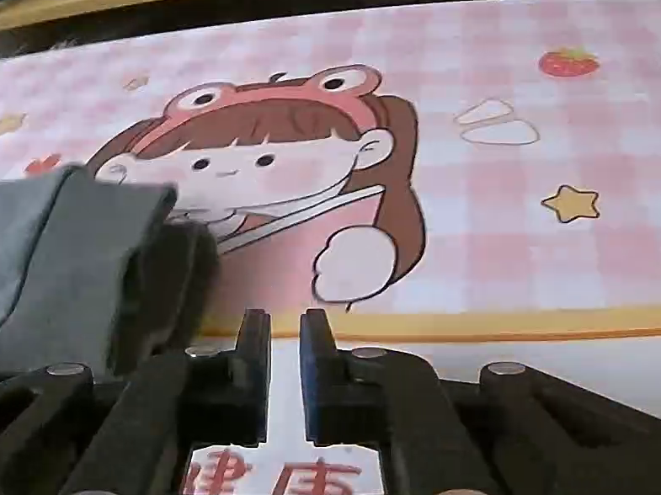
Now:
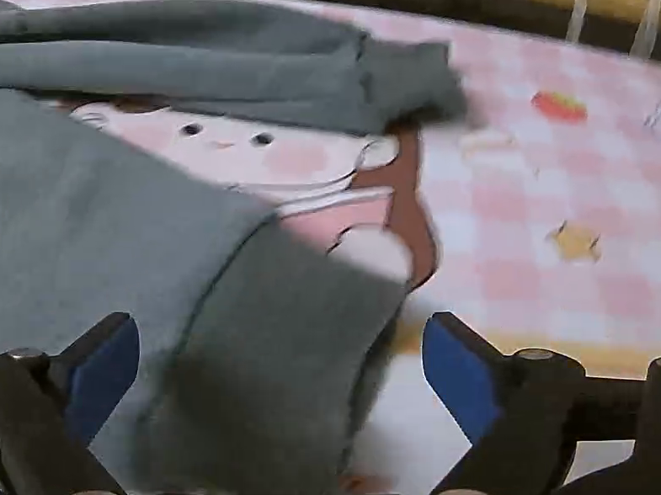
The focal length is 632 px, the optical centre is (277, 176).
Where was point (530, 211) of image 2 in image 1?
[528, 180]
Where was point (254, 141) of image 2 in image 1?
[257, 163]
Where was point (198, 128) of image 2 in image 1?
[206, 161]
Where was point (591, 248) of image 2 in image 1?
[591, 207]
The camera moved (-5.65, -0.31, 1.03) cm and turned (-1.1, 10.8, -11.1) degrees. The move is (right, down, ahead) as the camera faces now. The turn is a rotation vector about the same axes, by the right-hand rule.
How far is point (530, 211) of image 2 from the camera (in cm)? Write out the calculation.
Match in image 1: (528, 180)
Lens distortion: too large to triangulate
Estimated depth ≈ 26.8 cm
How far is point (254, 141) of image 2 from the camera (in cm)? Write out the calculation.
Match in image 1: (257, 163)
Lens distortion: small
Corrected for the turn = (257, 163) rotated by (1.1, -10.8, 11.1) degrees = (140, 135)
Shift in x = 140 - 254 = -114 px
Pixels from centre = 140 - 277 = -137 px
Depth = (focal length × move right - pixels from centre × move ahead) / shift = (632 × (-5.65) - (-137) × 1.03) / (-114) = (-3570.8 - (-141.11)) / (-114) = -3429.69 / (-114) = 30.1 cm
